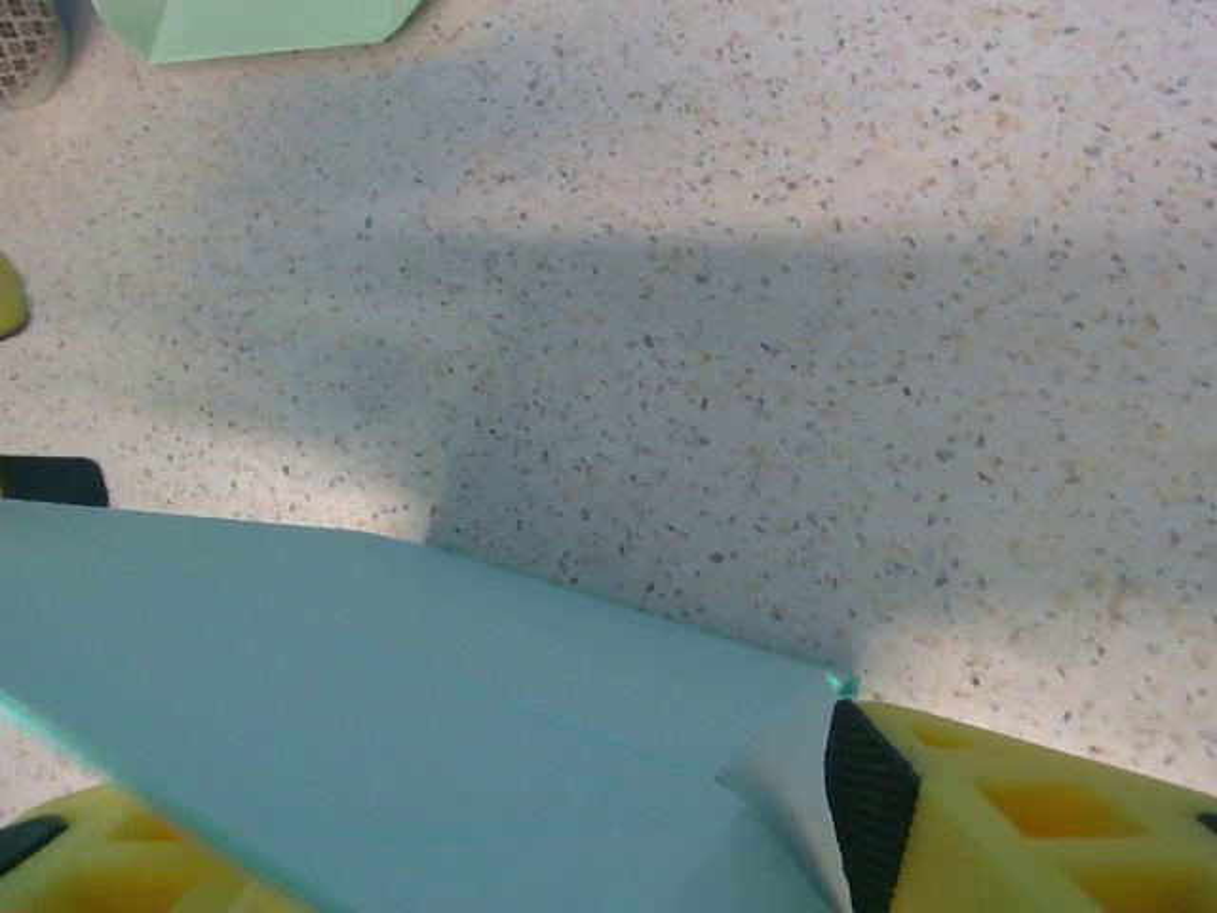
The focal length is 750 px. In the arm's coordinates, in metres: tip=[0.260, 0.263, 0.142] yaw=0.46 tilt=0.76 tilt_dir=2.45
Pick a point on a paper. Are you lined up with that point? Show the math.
Paper: pixel (331, 752)
Spot straight below the gripper: (758, 689)
Error right in the picture ≈ -0.021 m
Error up in the picture ≈ 0.001 m
Picture right, in the arm's axes = (cos(yaw), sin(yaw)) = (cos(0.46), sin(0.46)) = (0.896, 0.444)
Picture up, in the arm's axes = (-sin(yaw), cos(yaw)) = (-0.444, 0.896)
Move = error right · picture right + error up · picture up = -0.021 · (0.896, 0.444) + 0.001 · (-0.444, 0.896) = (-0.019, -0.008) m
Target = tip + move = (0.260, 0.263) + (-0.019, -0.008) = (0.241, 0.255) m
Length of the move = √((-0.019)² + (-0.008)²) = 0.021 m
Lined up (within 0.02 m)? 0.021 ≥ 0.02, so no
